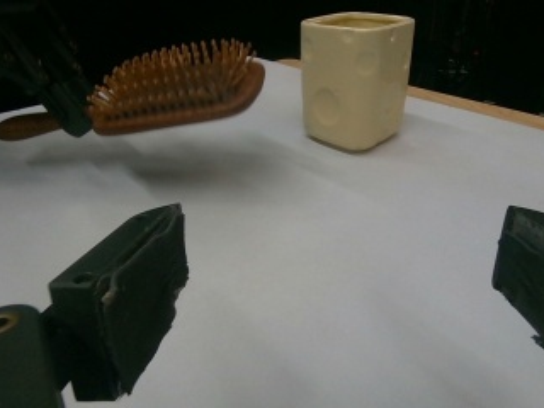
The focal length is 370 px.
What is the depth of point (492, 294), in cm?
20.5
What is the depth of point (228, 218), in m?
0.272
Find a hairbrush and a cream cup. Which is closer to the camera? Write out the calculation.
Hairbrush: pixel (172, 84), depth ≈ 26.2 cm
Cream cup: pixel (356, 77), depth ≈ 30.4 cm
Comparison: 26.2 < 30.4
Closer: hairbrush
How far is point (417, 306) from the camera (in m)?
0.200
